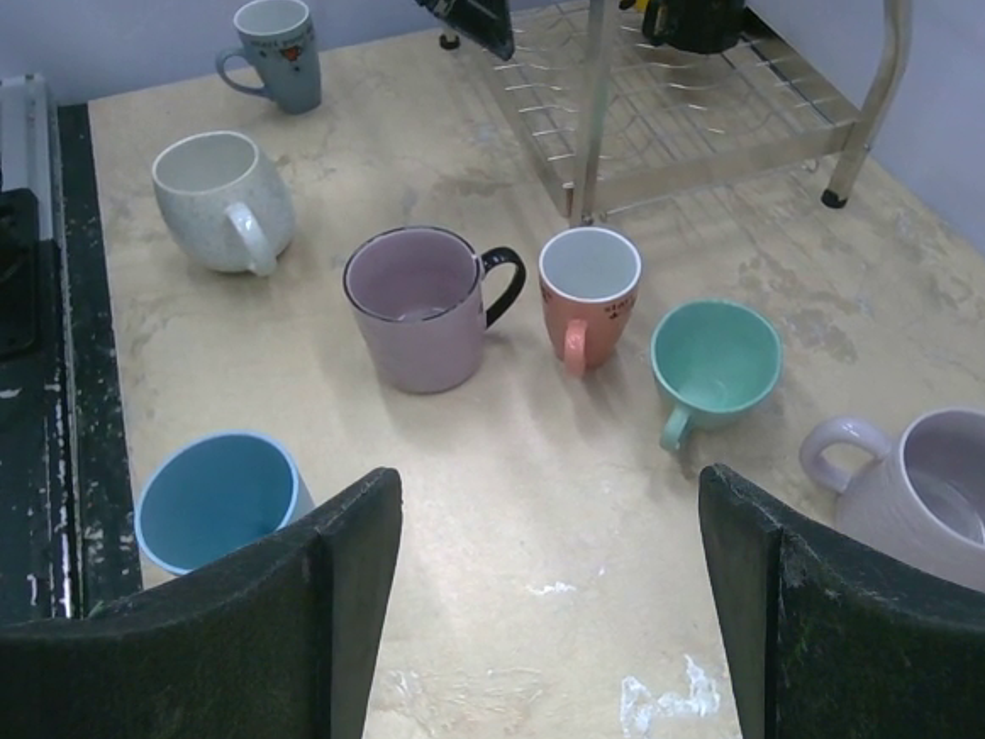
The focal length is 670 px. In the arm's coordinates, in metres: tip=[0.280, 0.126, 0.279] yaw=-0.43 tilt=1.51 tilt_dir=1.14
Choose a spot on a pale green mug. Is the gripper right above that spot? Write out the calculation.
Pale green mug: pixel (717, 351)
Where the gripper would land: (546, 713)
Offset right in the picture ≈ 0.121 m
Offset up in the picture ≈ 0.235 m
Picture right, in the arm's axes = (cos(yaw), sin(yaw)) = (cos(-0.43), sin(-0.43)) = (0.909, -0.417)
Picture up, in the arm's axes = (-sin(yaw), cos(yaw)) = (0.417, 0.909)
Move = offset right * picture right + offset up * picture up = 0.121 * (0.909, -0.417) + 0.235 * (0.417, 0.909) = (0.208, 0.163) m
New position = tip + move = (0.280, 0.126) + (0.208, 0.163) = (0.488, 0.289) m
Distance to move = sqrt(0.208^2 + 0.163^2) = 0.264 m
Lined up (within 0.02 m)? 0.264 >= 0.02, so no
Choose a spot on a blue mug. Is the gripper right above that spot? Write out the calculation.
Blue mug: pixel (228, 490)
Where the gripper would land: (546, 713)
Offset right in the picture ≈ -0.178 m
Offset up in the picture ≈ 0.101 m
Picture right, in the arm's axes = (cos(yaw), sin(yaw)) = (cos(-0.43), sin(-0.43)) = (0.909, -0.417)
Picture up, in the arm's axes = (-sin(yaw), cos(yaw)) = (0.417, 0.909)
Move = offset right * picture right + offset up * picture up = -0.178 * (0.909, -0.417) + 0.101 * (0.417, 0.909) = (-0.120, 0.166) m
New position = tip + move = (0.280, 0.126) + (-0.120, 0.166) = (0.160, 0.292) m
Distance to move = sqrt((-0.120)^2 + 0.166^2) = 0.205 m
Lined up (within 0.02 m)? 0.205 >= 0.02, so no
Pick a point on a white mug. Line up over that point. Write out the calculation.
White mug: pixel (221, 190)
Where the gripper would land: (546, 713)
Offset right in the picture ≈ -0.239 m
Offset up in the picture ≈ 0.332 m
Picture right, in the arm's axes = (cos(yaw), sin(yaw)) = (cos(-0.43), sin(-0.43)) = (0.909, -0.417)
Picture up, in the arm's axes = (-sin(yaw), cos(yaw)) = (0.417, 0.909)
Move = offset right * picture right + offset up * picture up = -0.239 * (0.909, -0.417) + 0.332 * (0.417, 0.909) = (-0.079, 0.401) m
New position = tip + move = (0.280, 0.126) + (-0.079, 0.401) = (0.201, 0.527) m
Distance to move = sqrt((-0.079)^2 + 0.401^2) = 0.409 m
Lined up to begin with (within 0.02 m)? 0.409 >= 0.02, so no
